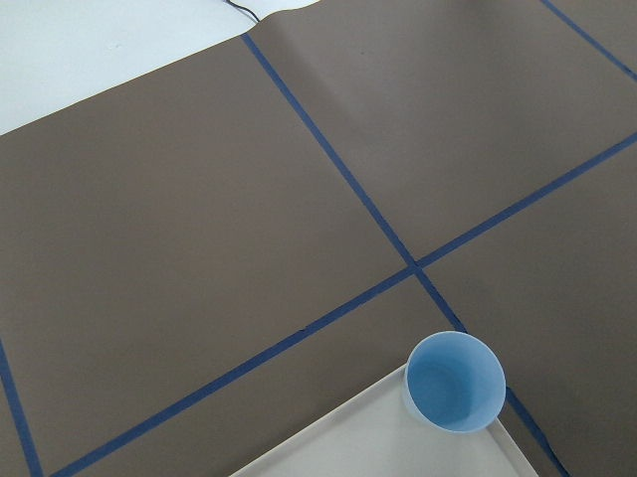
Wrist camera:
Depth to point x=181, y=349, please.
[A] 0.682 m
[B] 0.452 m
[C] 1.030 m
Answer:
[B]
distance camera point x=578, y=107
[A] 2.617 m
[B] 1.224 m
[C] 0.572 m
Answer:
[C]
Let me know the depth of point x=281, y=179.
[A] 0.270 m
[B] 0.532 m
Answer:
[B]
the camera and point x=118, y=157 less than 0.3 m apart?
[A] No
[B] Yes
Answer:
[A]
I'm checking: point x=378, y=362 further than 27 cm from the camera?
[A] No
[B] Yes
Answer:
[B]
